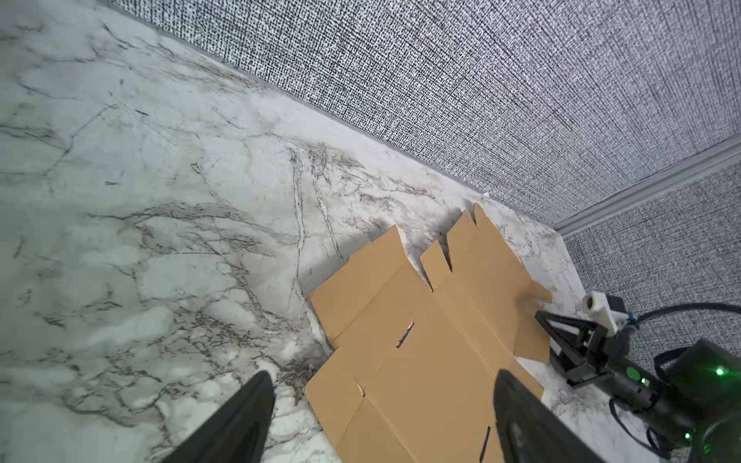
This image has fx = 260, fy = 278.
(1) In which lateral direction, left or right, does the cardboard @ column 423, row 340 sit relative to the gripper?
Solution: right
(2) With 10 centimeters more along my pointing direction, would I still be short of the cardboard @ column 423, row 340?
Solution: Yes
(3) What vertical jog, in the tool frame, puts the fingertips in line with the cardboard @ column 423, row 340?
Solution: 14.5 centimeters down
